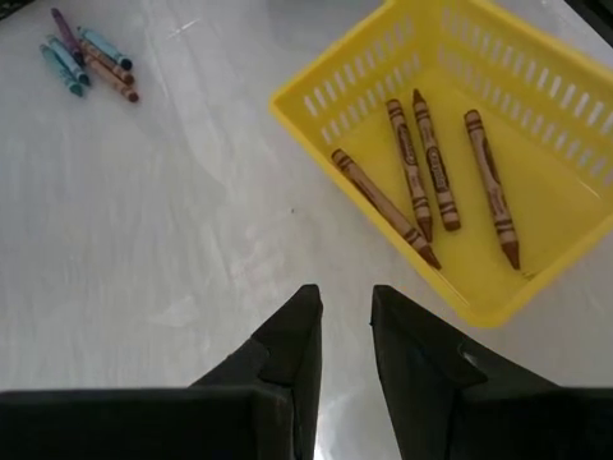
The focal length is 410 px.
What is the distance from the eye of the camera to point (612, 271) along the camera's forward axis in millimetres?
192

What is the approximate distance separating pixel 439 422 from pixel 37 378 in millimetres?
277

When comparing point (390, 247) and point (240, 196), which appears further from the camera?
point (240, 196)

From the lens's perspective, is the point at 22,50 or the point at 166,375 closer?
the point at 166,375

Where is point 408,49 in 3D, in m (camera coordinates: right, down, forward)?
(0.059, -0.105, 0.240)

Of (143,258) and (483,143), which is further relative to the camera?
(143,258)

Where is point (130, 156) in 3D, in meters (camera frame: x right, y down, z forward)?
(-0.133, -0.055, 0.313)

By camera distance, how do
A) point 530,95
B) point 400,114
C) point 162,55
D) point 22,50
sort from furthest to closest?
point 22,50
point 162,55
point 400,114
point 530,95

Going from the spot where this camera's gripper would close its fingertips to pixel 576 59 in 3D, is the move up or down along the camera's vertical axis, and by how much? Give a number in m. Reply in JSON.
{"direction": "up", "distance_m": 0.094}

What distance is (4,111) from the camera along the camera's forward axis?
385mm

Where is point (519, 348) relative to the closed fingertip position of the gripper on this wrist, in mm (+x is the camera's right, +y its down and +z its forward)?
(88, 35, 81)

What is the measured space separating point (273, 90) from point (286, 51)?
1.39 inches

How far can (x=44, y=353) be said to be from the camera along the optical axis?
0.263 m

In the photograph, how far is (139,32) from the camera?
37.2 cm

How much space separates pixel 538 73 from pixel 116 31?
0.360 meters

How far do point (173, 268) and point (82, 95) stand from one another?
8.05 inches

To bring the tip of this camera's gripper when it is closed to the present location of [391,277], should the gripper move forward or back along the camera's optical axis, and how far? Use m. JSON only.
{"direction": "forward", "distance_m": 0.111}

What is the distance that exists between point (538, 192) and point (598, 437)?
0.204 m

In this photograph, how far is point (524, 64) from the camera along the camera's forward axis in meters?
0.200

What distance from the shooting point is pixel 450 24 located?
22.6cm

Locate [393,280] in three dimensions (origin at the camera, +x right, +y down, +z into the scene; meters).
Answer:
(0.046, 0.027, 0.220)

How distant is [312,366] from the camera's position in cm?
7.6

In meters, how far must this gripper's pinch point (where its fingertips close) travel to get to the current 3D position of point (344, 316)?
0.113

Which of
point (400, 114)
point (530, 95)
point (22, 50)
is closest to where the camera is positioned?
point (530, 95)

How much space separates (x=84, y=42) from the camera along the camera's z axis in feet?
1.228

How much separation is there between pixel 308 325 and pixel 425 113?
0.644 feet

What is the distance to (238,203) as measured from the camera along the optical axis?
0.268 metres
